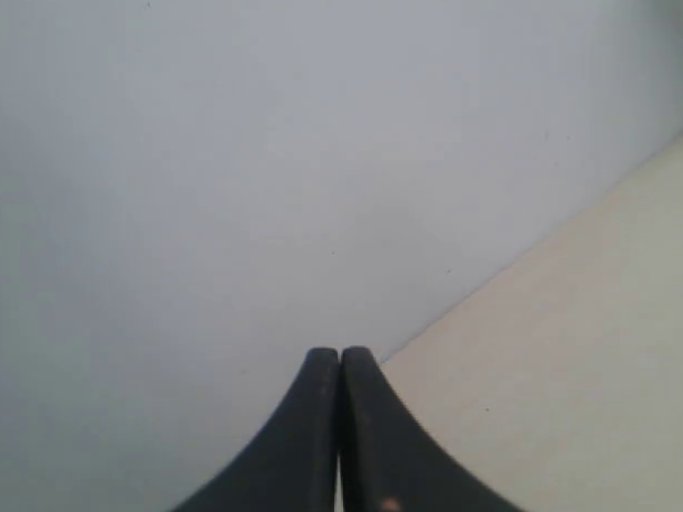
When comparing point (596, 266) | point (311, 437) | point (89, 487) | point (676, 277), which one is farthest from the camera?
point (89, 487)

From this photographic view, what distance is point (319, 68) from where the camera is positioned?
609mm

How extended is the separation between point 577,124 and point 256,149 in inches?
14.61

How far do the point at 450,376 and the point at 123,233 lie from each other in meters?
0.455

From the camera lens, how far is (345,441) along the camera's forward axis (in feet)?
0.330

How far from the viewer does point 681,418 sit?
35.5cm

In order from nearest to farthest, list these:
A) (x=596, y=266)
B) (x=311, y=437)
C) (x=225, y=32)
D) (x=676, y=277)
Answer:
1. (x=311, y=437)
2. (x=676, y=277)
3. (x=596, y=266)
4. (x=225, y=32)

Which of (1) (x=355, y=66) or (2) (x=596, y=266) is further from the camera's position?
(1) (x=355, y=66)

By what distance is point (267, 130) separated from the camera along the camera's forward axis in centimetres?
64.4

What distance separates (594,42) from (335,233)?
1.173 ft

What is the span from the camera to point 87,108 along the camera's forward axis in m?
0.653

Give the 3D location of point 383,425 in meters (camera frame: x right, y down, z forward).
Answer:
(0.006, 0.026, 0.086)

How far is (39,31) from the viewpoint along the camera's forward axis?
61.9 cm

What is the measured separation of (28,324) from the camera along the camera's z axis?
2.613ft

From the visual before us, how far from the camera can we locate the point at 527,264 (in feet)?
2.125

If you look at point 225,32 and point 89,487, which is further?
point 89,487

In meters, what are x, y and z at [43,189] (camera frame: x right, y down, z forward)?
(-0.385, -0.087, 0.703)

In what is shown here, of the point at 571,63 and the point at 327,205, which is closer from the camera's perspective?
the point at 571,63

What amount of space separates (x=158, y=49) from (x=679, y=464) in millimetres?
616

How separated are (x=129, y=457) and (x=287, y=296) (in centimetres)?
40.6

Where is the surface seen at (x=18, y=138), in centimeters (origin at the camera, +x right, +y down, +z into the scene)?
(-40.3, -14.7, 67.6)

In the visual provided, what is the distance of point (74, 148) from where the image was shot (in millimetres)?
676

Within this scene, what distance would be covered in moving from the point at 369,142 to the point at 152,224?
0.303 meters
